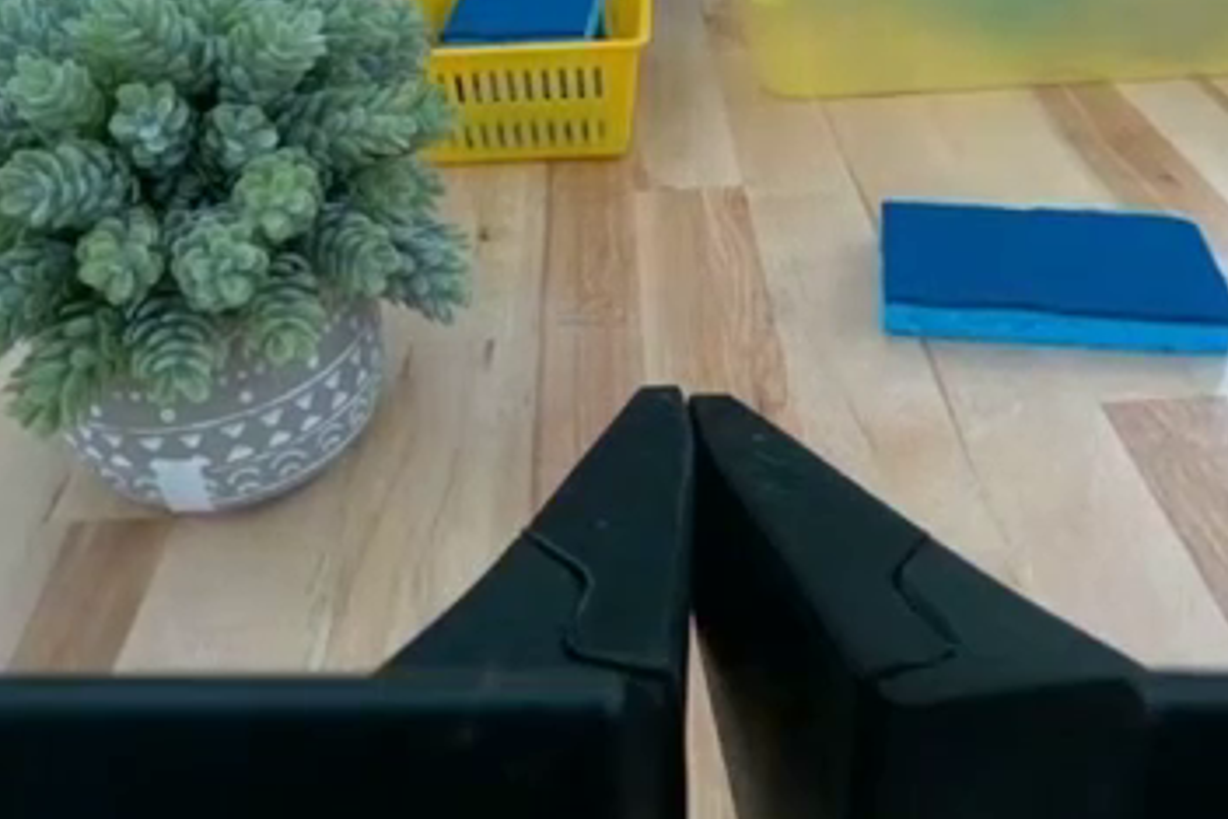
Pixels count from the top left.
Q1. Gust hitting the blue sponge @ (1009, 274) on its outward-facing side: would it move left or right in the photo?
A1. Left

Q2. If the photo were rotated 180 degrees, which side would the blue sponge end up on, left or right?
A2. Left

